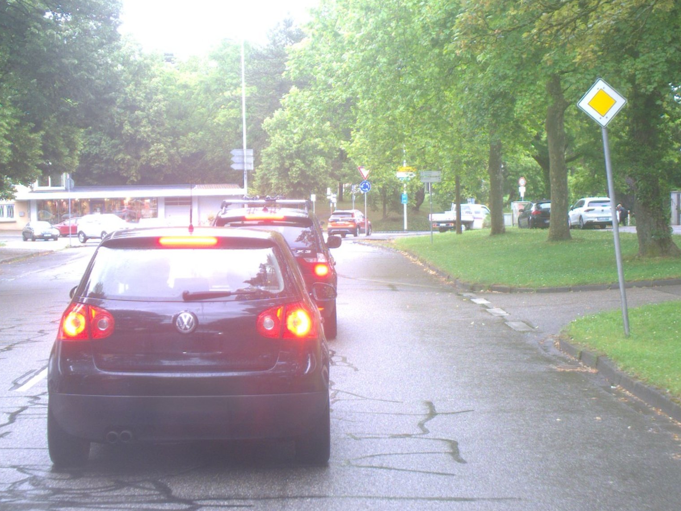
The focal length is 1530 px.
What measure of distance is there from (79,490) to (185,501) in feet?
2.48

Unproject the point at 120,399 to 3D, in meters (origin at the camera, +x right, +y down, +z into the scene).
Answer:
(-1.25, 0.81, 8.69)

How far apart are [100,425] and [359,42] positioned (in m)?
43.0

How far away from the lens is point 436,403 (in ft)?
42.8

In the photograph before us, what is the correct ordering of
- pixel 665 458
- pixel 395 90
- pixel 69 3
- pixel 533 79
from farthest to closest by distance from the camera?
pixel 395 90
pixel 69 3
pixel 533 79
pixel 665 458

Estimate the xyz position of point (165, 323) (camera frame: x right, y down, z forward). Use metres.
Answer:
(-1.01, 0.39, 8.82)

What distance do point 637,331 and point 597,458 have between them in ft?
27.3

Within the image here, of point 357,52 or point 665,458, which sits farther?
point 357,52

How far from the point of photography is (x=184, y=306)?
8.77m

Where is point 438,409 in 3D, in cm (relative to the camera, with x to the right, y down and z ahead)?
(80, 126, 1262)

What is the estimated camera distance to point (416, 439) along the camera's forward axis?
36.0ft

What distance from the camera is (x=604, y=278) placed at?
2936 cm

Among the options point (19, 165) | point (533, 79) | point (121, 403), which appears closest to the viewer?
point (121, 403)

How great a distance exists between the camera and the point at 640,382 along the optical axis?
45.8ft

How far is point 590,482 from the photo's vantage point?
9.29 m

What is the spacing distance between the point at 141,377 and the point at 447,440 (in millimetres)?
2940

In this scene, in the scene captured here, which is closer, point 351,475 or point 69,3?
point 351,475

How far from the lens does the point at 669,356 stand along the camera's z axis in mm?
15444

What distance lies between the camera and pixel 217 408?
8727mm

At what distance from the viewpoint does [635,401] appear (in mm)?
13201

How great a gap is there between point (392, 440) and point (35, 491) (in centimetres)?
303

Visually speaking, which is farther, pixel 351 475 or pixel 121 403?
pixel 351 475

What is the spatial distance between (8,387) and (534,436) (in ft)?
16.8
